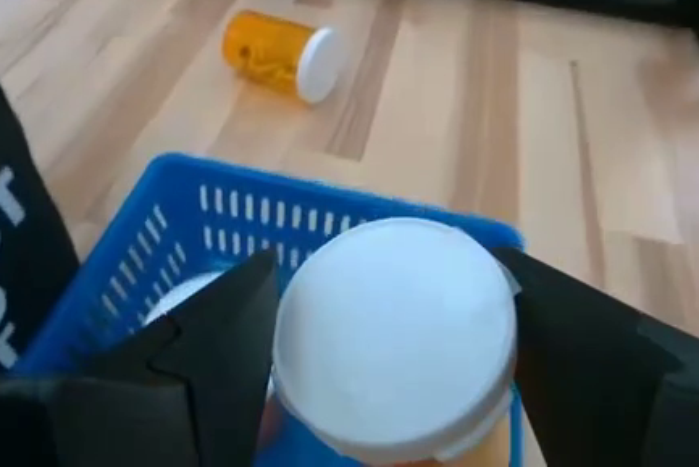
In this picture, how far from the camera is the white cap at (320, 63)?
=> Depth: 32.2cm.
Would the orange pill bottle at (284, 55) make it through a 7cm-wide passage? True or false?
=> True
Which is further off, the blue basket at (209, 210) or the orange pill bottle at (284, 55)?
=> I'd go with the orange pill bottle.
